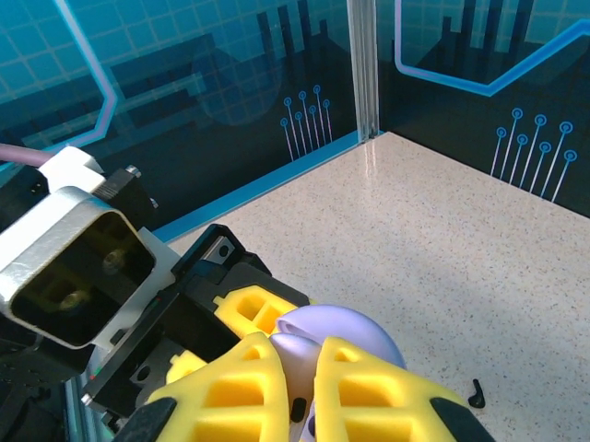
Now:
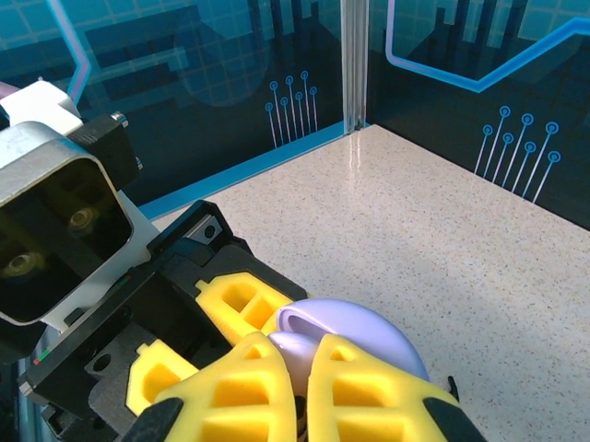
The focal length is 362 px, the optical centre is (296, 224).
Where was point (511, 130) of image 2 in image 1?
[524, 131]
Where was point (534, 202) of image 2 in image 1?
[553, 201]
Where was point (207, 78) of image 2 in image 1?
[224, 100]
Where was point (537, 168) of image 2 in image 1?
[554, 168]
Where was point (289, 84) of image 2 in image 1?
[302, 99]
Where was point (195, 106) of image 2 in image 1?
[214, 127]
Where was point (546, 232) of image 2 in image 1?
[566, 231]
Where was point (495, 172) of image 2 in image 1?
[511, 173]
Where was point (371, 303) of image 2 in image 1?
[394, 309]
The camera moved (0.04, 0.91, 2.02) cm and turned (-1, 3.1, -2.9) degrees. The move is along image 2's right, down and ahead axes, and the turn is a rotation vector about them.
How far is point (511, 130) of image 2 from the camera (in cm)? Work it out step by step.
Same point in image 1: (524, 131)
Lens distortion: small
Without the rotation = (524, 131) rotated by (1, -3.1, 2.9) degrees = (503, 138)
Shift in x = 503 - 511 = -8 px, too small to triangulate
Depth by eye ≈ 56.5 cm
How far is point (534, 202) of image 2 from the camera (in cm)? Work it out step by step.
Same point in image 1: (553, 201)
Lens distortion: small
Without the rotation = (553, 201) rotated by (1, -3.1, 2.9) degrees = (526, 208)
Shift in x = 526 - 534 = -8 px, too small to triangulate
Depth by eye ≈ 58.1 cm
